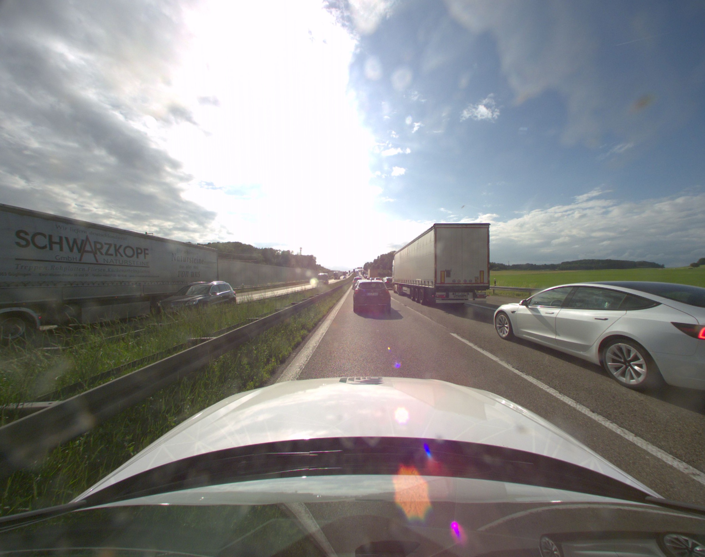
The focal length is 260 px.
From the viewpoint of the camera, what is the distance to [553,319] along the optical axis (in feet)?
16.1

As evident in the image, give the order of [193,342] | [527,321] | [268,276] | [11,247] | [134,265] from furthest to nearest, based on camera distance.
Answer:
[268,276] > [134,265] > [11,247] > [527,321] > [193,342]

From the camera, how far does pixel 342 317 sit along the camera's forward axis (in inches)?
415

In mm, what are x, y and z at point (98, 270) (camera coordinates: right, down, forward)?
(-10108, -237, 10286)

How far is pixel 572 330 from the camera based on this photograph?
14.7ft

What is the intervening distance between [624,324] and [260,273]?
69.9m

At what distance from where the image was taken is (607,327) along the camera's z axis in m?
3.85

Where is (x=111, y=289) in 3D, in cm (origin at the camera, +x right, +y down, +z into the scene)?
(-1005, 51, 1079)

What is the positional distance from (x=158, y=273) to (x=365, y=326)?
1160 centimetres

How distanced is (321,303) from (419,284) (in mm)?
5962

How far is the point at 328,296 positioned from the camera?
60.1ft

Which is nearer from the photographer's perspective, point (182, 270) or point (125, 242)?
point (125, 242)

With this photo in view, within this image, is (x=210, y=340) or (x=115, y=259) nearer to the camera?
(x=210, y=340)

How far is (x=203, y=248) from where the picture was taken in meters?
17.4

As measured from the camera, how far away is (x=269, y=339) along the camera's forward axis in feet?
17.8

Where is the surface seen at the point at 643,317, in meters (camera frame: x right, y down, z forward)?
(3.76, 0.53, 3.47)

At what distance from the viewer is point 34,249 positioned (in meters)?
8.27

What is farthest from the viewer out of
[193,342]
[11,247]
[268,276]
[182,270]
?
[268,276]

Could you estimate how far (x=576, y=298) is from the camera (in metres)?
4.69

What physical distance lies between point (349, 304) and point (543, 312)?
449 inches

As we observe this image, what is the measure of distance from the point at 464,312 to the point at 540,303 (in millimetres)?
6318

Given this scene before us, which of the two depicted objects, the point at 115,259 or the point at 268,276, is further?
the point at 268,276

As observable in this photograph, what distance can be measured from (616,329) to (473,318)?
6065 mm
